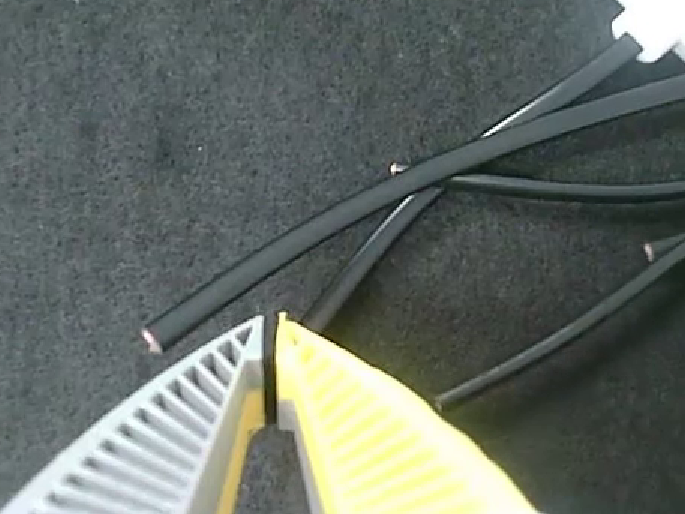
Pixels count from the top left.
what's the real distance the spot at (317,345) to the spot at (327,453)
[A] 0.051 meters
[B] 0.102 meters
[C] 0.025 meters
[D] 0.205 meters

[C] 0.025 meters

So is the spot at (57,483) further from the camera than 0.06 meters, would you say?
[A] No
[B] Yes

[B] Yes

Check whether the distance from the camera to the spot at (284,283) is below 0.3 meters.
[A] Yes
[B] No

[A] Yes

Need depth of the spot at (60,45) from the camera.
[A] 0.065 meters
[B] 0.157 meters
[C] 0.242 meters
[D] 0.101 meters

[B] 0.157 meters

